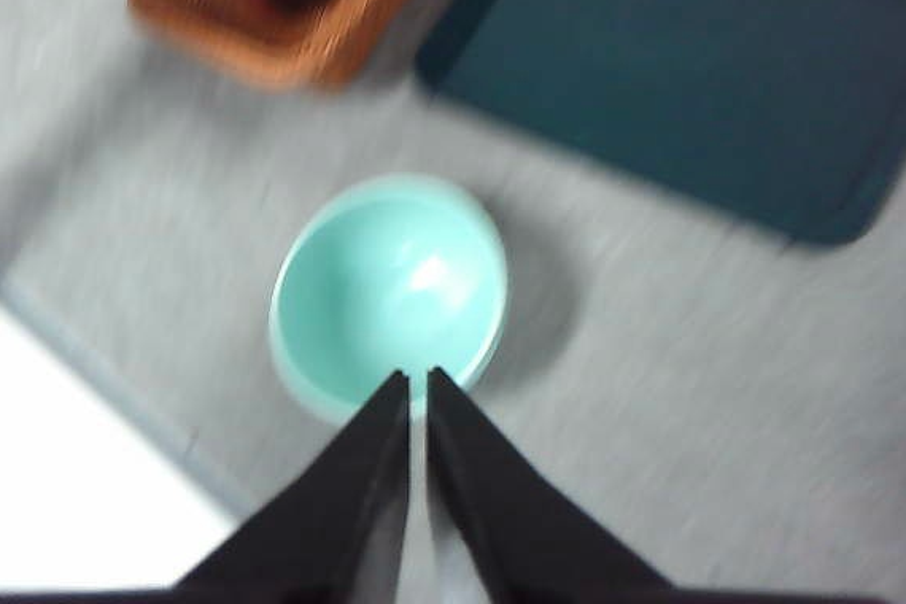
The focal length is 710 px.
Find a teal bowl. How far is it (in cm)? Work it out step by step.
Position in the image: (393, 282)
Endpoints: (271, 308), (506, 285)
Apparent size = √((506 - 271)² + (308 - 285)²) = 236 px
Real size ≈ 12.1 cm
Depth = focal length · real size / apparent size = 710 · 12.1 / 236 = 36.4 cm
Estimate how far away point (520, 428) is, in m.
0.345
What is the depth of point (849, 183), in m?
0.332
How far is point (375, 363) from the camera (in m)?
0.379
